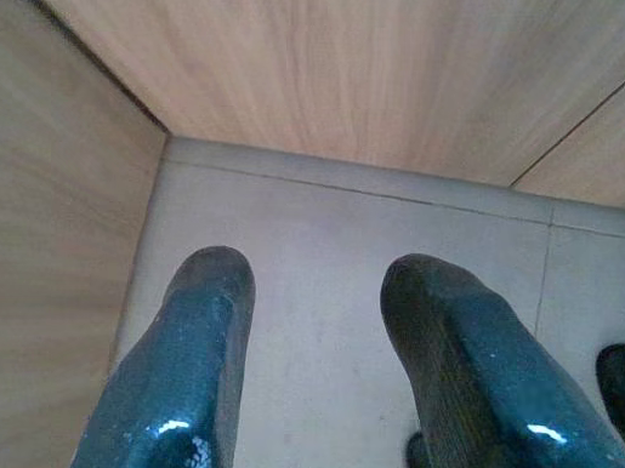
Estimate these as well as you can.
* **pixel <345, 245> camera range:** 0.710 metres
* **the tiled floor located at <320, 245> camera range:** 0.714 metres
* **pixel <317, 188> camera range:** 0.724 metres
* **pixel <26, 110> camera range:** 0.439 metres
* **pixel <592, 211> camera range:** 0.688 metres
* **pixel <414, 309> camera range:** 0.088 metres
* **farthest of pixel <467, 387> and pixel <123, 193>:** Pixel <123, 193>
